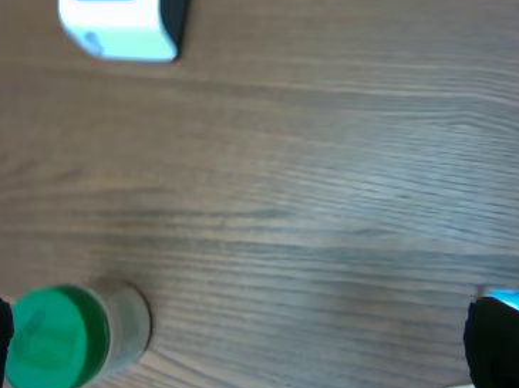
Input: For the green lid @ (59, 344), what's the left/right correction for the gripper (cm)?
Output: left 11.5
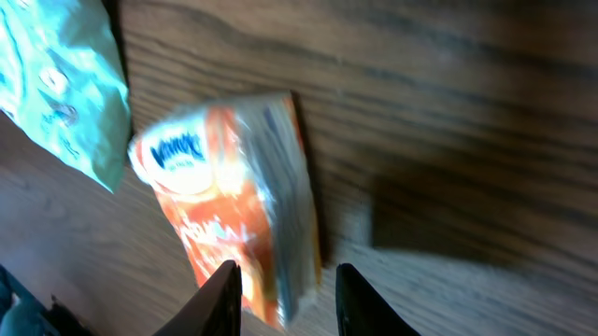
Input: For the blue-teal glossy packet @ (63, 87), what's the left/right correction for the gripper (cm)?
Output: left 9.9
